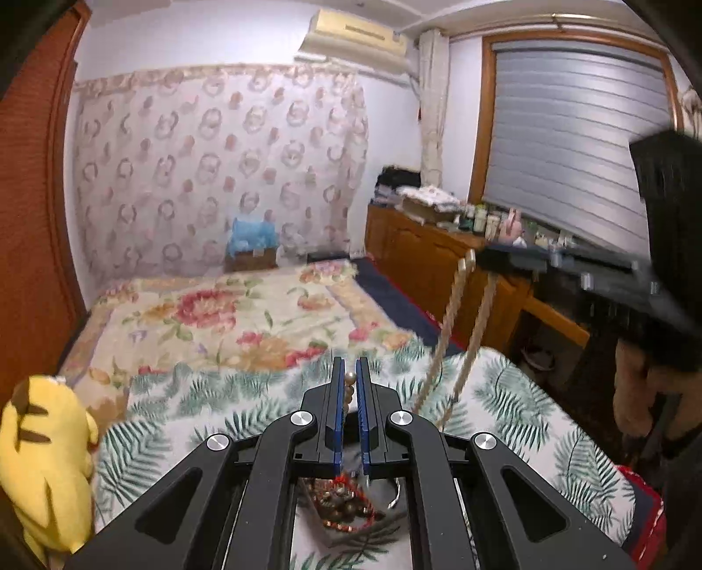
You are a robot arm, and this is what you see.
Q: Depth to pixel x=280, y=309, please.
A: 107.5 cm
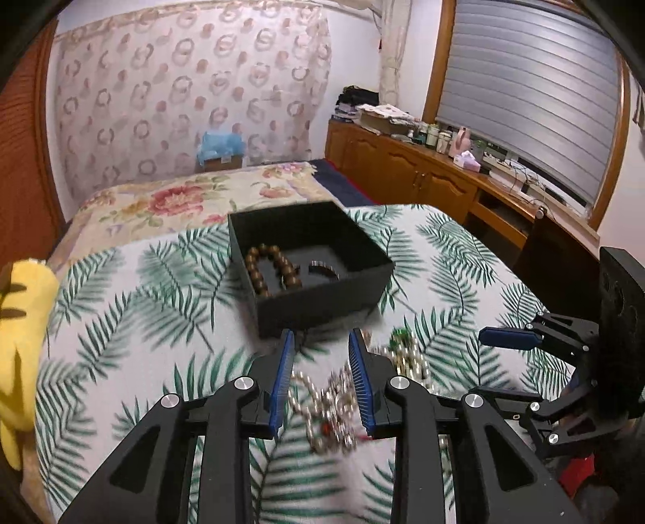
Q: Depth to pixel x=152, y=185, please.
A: 102.3 cm
